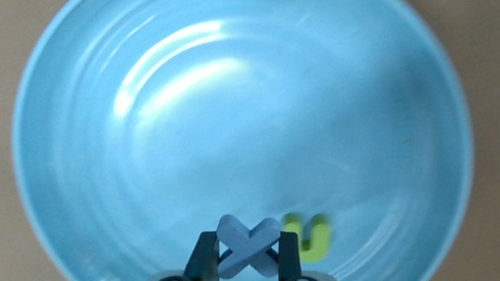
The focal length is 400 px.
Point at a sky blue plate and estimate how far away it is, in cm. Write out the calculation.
Position in the image: (242, 75)
Edge pixels: (15, 113), (469, 117)
Size in pixels = sqrt((469 - 15)^2 + (117 - 113)^2) = 454 px
Physical size: about 19.0 cm
Distance from the camera = focal length * physical size / size in pixels = 400 * 19.0 / 454 = 16.7 cm
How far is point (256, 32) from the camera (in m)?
0.175
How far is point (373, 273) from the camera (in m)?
0.195
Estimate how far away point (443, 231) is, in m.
0.175
